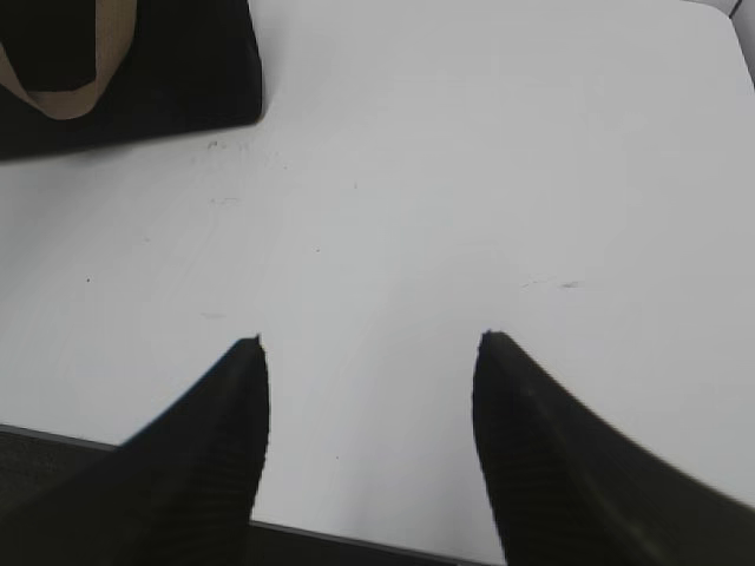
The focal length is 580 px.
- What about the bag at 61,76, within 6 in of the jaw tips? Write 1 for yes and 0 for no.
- 0
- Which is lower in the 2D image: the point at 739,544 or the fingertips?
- the point at 739,544
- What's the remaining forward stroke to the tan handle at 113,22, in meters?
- 0.321 m
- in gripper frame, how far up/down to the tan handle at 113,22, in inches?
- up: 2.3 in
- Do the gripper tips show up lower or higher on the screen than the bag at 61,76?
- lower
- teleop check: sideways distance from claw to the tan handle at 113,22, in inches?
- left: 6.5 in
